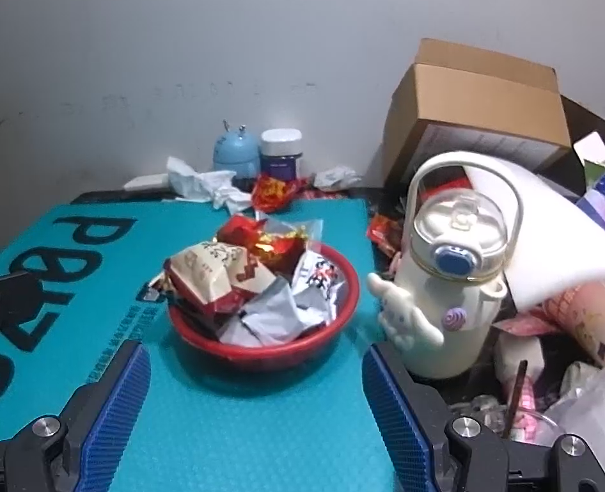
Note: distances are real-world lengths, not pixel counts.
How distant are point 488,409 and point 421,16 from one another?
0.60m

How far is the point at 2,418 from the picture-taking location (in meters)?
0.27

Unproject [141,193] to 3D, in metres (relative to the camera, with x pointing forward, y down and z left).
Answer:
(0.685, -0.098, 0.298)

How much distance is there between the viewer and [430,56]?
453 mm

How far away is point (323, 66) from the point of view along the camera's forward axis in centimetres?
61.7

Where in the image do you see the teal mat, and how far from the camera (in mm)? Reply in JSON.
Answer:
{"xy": [240, 459], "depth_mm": 271}

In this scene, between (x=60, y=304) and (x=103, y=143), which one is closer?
(x=60, y=304)

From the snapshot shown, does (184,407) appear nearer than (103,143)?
Yes

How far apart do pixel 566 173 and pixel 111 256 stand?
2.270 ft

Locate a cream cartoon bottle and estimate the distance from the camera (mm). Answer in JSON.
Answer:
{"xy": [451, 293], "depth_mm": 283}

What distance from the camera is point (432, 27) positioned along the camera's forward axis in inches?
22.31

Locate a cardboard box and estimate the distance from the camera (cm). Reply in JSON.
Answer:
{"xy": [476, 107], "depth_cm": 44.4}

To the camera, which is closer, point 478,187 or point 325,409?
point 325,409

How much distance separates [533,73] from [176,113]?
0.60 meters

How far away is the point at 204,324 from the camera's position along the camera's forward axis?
0.33 meters

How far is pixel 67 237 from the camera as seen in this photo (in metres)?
0.56

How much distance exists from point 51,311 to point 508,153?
0.63 meters

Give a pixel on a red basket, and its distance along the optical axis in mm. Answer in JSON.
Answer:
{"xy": [343, 312], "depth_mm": 329}

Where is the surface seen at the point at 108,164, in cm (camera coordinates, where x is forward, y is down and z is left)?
(72.5, -16.9, 39.4)

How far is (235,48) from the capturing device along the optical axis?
606 mm

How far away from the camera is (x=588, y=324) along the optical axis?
0.30 metres
